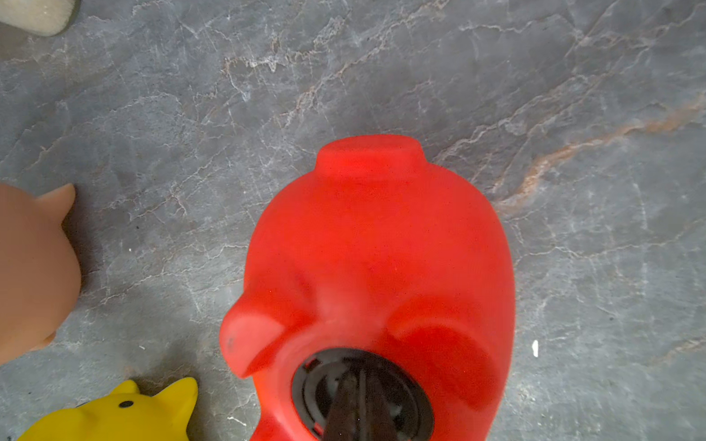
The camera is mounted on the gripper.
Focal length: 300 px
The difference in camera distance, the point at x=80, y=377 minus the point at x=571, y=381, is 95 mm.
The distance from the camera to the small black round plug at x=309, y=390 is 93 mm.
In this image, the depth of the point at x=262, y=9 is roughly 181 mm.
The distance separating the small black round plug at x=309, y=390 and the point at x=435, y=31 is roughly 168 mm.
